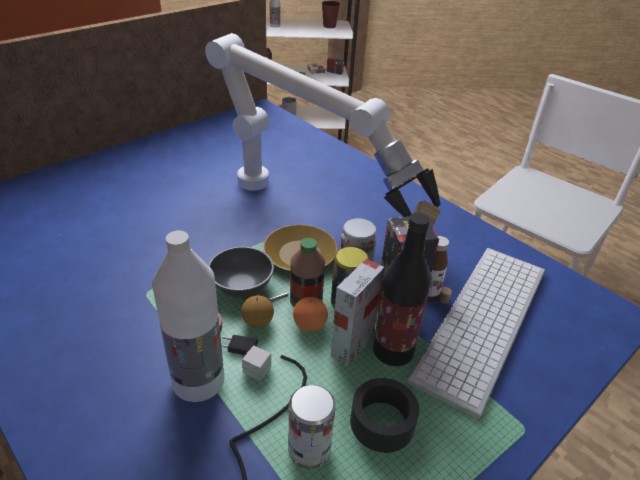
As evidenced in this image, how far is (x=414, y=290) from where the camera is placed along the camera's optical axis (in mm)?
852

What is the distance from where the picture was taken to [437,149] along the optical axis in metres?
3.29

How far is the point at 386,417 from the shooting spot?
0.89 meters

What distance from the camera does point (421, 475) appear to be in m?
0.81

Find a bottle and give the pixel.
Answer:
(189, 320)

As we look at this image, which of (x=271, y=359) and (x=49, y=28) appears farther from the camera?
(x=49, y=28)

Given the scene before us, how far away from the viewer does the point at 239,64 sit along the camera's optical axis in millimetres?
1209

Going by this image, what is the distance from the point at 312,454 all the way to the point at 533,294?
591 millimetres

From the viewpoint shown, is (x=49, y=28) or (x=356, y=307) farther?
(x=49, y=28)

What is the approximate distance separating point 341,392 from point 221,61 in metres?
0.77

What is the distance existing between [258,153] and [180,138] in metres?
0.36

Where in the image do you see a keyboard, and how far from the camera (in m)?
[478,333], 1.016 m

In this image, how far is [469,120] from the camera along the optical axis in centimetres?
362.1

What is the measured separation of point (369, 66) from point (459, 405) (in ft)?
11.04

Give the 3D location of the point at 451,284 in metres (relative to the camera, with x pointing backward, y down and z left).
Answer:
(-1.147, 0.094, -0.278)

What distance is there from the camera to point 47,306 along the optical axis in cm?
104.4

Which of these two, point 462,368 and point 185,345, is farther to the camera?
point 462,368

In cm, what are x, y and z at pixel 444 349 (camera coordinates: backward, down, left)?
(-98.2, 19.9, -22.6)

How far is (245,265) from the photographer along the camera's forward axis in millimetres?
1142
